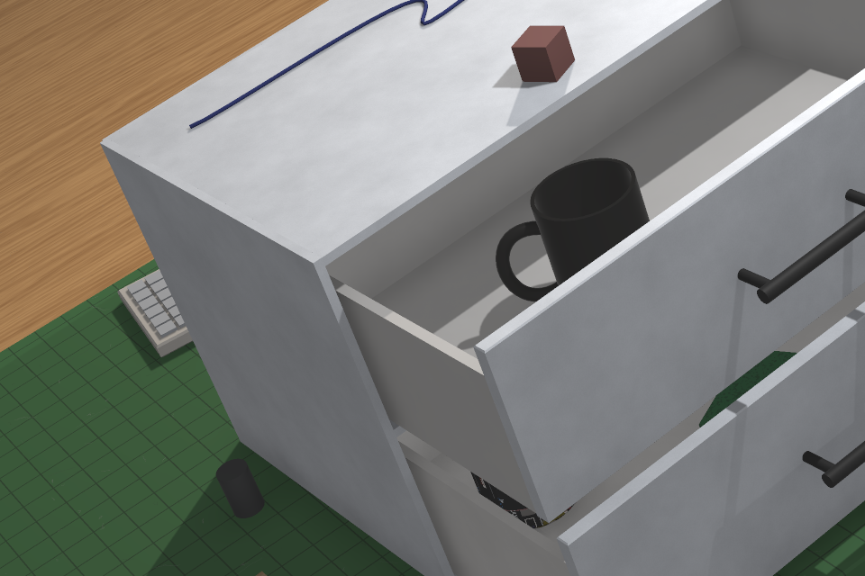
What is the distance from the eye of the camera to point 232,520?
1.677 m

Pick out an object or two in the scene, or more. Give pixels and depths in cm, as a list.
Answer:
- block [542,53]: 144.3 cm

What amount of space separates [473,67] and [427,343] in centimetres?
28.3

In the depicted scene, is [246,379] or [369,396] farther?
[246,379]

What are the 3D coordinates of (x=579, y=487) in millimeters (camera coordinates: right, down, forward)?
(93, 126, 1311)

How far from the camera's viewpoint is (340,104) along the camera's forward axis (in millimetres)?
1529

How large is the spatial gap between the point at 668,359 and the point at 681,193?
0.272 metres

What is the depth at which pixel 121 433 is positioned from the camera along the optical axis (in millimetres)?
1831

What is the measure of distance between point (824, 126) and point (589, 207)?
0.204 m

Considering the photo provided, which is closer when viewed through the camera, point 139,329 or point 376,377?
point 376,377

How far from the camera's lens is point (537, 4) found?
1.560m

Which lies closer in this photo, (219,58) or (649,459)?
(649,459)

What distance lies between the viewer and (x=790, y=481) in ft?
4.602

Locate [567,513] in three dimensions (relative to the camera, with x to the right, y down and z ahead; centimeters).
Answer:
(9.9, 16.7, 154.0)

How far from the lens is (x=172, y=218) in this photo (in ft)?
5.109

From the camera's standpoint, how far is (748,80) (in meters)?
1.667

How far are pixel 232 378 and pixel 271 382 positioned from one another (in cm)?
9.0

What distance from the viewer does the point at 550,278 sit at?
152.6 centimetres
